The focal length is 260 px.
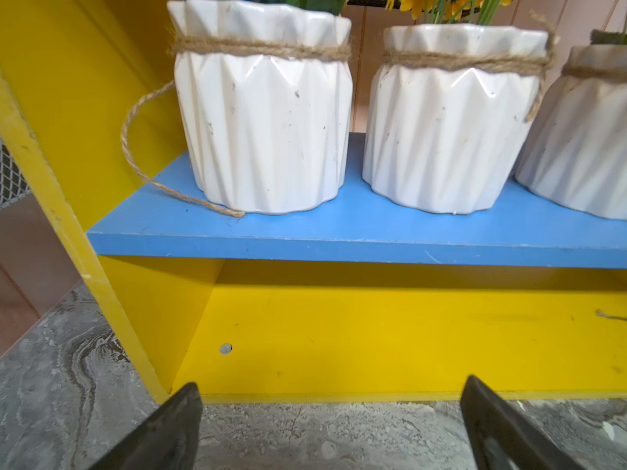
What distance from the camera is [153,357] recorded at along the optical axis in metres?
0.18

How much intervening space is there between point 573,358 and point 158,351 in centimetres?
34.1

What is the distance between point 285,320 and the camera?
0.25m

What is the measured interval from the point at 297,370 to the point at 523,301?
0.25 m

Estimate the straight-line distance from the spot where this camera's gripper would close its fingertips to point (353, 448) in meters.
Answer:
0.12

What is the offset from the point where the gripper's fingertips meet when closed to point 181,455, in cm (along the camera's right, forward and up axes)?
(-4.6, -1.3, -1.0)

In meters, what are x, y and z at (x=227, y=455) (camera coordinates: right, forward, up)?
(-0.056, 0.174, -0.136)

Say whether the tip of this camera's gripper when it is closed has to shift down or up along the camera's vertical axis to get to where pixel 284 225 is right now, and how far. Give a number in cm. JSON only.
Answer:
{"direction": "up", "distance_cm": 5.7}

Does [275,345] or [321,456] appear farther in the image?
[275,345]

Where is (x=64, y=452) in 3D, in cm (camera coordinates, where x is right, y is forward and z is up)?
(-15.9, 17.8, -13.1)

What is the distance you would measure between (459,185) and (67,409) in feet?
0.97

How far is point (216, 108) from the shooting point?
0.11 meters

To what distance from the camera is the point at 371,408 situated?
0.20m

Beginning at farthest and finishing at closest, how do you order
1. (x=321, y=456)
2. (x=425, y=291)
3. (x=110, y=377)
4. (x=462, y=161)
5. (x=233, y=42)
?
1. (x=425, y=291)
2. (x=110, y=377)
3. (x=321, y=456)
4. (x=462, y=161)
5. (x=233, y=42)

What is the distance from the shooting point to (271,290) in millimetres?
278

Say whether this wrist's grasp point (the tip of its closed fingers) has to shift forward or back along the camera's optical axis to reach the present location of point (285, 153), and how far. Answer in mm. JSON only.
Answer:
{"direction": "forward", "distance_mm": 25}

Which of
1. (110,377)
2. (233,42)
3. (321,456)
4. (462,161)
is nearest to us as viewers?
(233,42)

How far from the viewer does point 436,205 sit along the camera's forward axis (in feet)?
0.44

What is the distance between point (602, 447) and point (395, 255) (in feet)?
0.74

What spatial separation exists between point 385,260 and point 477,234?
4.8cm

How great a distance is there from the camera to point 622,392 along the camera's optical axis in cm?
20.0

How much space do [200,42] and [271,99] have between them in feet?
0.11

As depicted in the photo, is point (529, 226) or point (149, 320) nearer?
point (529, 226)

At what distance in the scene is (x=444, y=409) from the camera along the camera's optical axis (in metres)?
0.19

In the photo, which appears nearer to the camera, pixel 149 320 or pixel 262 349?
pixel 149 320

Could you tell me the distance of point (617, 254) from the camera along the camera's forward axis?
12.4 cm

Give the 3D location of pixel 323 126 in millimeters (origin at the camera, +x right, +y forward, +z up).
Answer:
(5, 119, 45)
